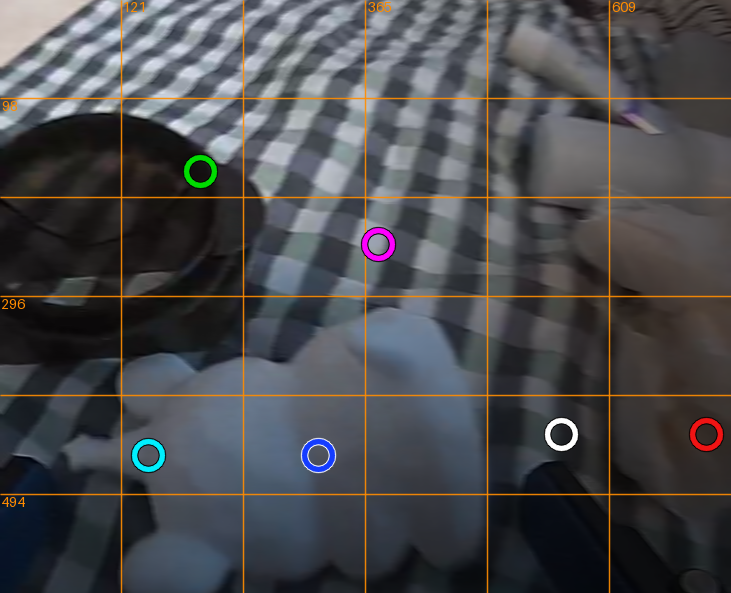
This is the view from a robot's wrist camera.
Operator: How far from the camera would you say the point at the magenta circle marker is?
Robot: 6.4 in
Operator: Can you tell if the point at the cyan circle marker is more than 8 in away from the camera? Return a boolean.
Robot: false
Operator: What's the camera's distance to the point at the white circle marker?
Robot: 5.2 in
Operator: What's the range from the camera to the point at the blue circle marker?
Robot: 3.6 in
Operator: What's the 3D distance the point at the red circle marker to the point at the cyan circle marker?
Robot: 4.8 in
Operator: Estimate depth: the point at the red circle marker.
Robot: 4.5 in
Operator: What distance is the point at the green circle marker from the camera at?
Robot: 4.7 in
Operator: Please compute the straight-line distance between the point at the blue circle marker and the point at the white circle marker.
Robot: 2.7 in
